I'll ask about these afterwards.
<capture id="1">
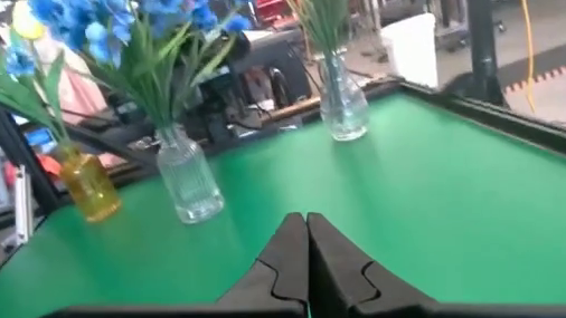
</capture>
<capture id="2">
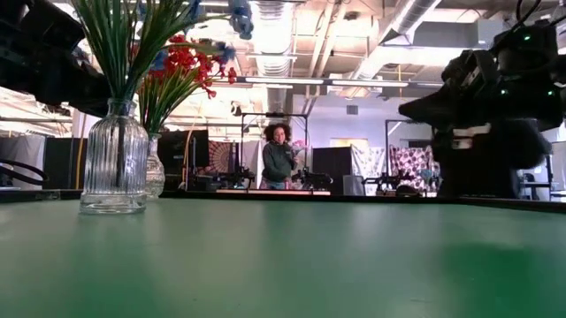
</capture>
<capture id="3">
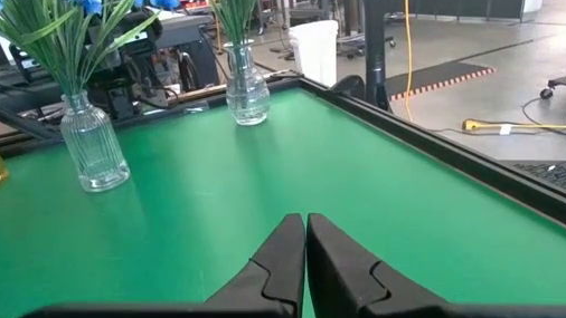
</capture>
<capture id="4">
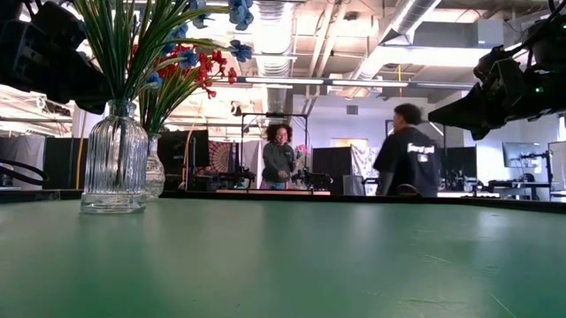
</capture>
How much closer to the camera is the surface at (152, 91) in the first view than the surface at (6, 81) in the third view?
17.6 inches
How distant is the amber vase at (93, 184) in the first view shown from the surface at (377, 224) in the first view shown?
17.6 inches
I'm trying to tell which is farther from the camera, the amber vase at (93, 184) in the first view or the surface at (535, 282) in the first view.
The amber vase at (93, 184) in the first view
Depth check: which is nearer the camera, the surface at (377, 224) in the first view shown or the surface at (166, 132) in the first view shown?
The surface at (377, 224) in the first view shown
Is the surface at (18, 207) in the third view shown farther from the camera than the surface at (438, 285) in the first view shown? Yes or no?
Yes
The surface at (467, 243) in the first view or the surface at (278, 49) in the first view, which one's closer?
The surface at (467, 243) in the first view
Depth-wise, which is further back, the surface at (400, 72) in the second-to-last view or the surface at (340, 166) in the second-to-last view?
The surface at (400, 72) in the second-to-last view
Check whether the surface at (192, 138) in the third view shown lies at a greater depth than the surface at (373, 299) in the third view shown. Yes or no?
Yes
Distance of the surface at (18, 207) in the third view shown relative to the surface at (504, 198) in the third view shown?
22.9 inches
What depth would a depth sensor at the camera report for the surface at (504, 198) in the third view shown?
14.5 inches
